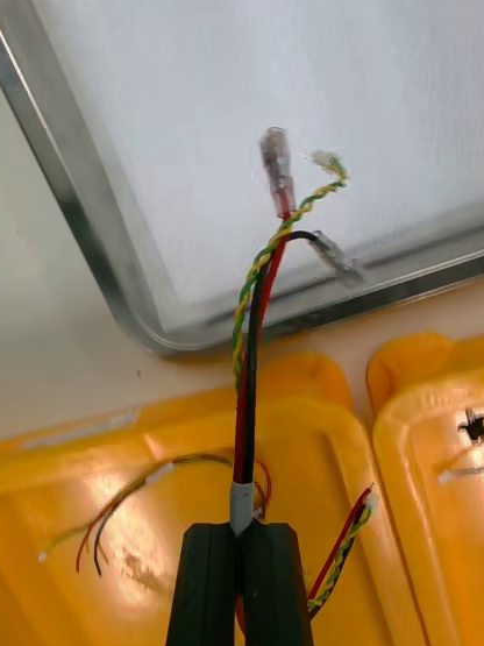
foreground pick, the metal tray seen at x=54, y=163 vs the surface at x=35, y=257: the metal tray seen at x=54, y=163
the surface at x=19, y=516 vs the surface at x=382, y=299 nearer: the surface at x=382, y=299
the surface at x=173, y=121 camera distance: 21.2 centimeters
depth at the surface at x=398, y=239: 21.7 centimeters
measured depth of the surface at x=378, y=174: 20.8 centimeters
sensor-to-surface at x=441, y=236 distance: 21.1 centimeters
real distance the surface at x=35, y=257 to the surface at x=378, y=174: 18.6 centimeters
distance from the metal tray seen at x=54, y=163 to the surface at x=441, y=236: 17.8 centimeters
